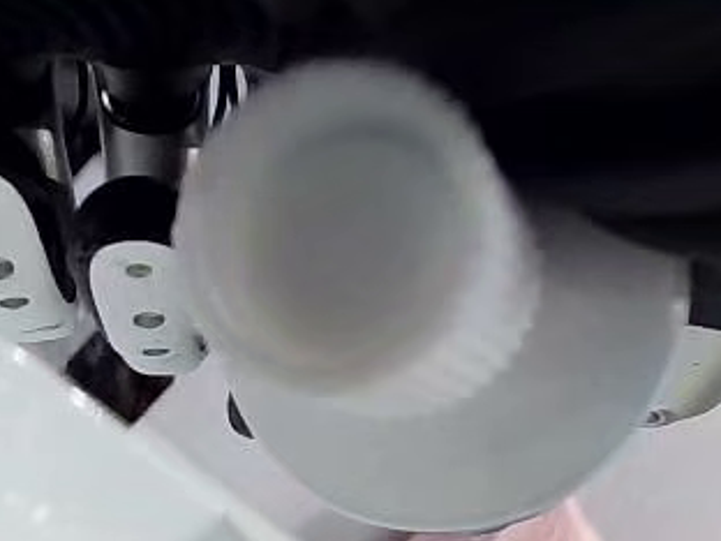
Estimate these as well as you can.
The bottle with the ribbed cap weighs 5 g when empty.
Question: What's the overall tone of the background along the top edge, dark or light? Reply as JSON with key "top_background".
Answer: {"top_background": "dark"}

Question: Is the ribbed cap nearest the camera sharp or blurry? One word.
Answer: Blurry

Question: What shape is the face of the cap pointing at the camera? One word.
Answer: Round

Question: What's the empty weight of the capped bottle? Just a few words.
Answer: 5 g

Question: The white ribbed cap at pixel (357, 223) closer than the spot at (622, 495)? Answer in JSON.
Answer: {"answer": true}

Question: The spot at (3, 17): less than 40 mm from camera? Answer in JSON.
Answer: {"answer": false}

